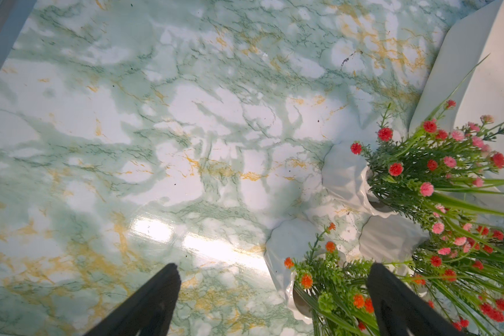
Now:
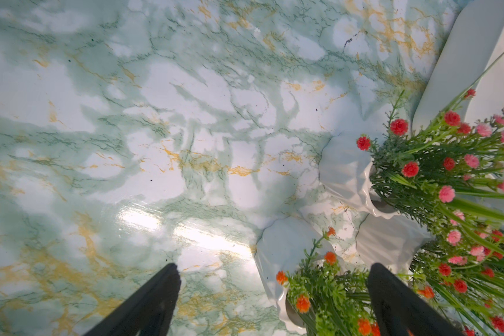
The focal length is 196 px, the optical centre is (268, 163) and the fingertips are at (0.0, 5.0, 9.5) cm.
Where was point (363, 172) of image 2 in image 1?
[360, 175]
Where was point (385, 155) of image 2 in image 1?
[376, 158]
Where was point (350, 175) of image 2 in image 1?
[349, 178]
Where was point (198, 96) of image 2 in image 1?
[215, 112]
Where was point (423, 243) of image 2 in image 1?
[421, 242]
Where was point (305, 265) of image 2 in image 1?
[310, 257]
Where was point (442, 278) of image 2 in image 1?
[436, 270]
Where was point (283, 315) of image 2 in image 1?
[291, 304]
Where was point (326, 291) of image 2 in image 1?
[327, 275]
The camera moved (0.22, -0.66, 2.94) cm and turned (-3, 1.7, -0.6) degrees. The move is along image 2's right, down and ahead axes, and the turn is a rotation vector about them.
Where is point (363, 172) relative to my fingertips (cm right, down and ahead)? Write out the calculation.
In image 1: (360, 175)
Lens distortion: small
Corrected for the turn = (360, 175) rotated by (3, -1.7, 0.6) degrees = (353, 166)
Parallax in x = 353 - 363 = -10 px
Pixels from centre = 353 - 268 = 85 px
Depth = (focal length * move right - pixels from centre * move ahead) / parallax = (196 * 0.22 - 85 * 2.94) / (-10) = (43.12 - 249.9) / (-10) = -206.78 / (-10) = 20.7 cm
Right of the camera = (x - centre x) * depth / focal length = (363 - 268) * 20.7 / 196 = 10.0 cm
Down from the camera = (y - centre y) * depth / focal length = (172 - 163) * 20.7 / 196 = 1.0 cm
Offset = (right, down, depth) - fingertips = (10.0, 1.0, 20.7) - (0.0, 5.0, 9.5) = (10.0, -4.0, 11.2) cm
Between the fingers? no
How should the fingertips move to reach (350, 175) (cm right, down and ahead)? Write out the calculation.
In image 1: (349, 178)
Lens distortion: small
Corrected for the turn = (349, 178) rotated by (3, -1.7, 0.6) degrees = (342, 168)
Parallax in x = 342 - 350 = -8 px, too small to triangulate
Estimated depth ~ 21.4 cm
Right of the camera = (x - centre x) * depth / focal length = (350 - 268) * 21.4 / 196 = 9.0 cm
Down from the camera = (y - centre y) * depth / focal length = (175 - 163) * 21.4 / 196 = 1.3 cm
Offset = (right, down, depth) - fingertips = (9.0, 1.3, 21.4) - (0.0, 5.0, 9.5) = (9.0, -3.7, 11.9) cm
Between the fingers? no
